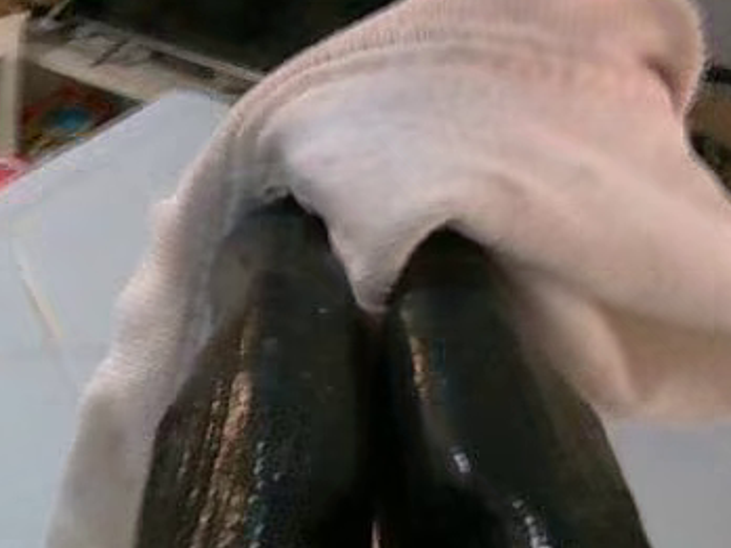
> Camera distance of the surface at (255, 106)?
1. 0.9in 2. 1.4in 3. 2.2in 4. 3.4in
4
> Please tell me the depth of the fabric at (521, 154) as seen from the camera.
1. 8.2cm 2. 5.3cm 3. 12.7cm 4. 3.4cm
1
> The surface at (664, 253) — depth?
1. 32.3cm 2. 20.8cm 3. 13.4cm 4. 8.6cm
4
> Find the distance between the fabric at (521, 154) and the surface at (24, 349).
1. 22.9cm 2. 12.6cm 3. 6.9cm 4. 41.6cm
4
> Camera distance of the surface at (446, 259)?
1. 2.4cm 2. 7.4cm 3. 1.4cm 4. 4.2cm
2
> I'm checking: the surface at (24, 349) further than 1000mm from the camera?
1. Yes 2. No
2
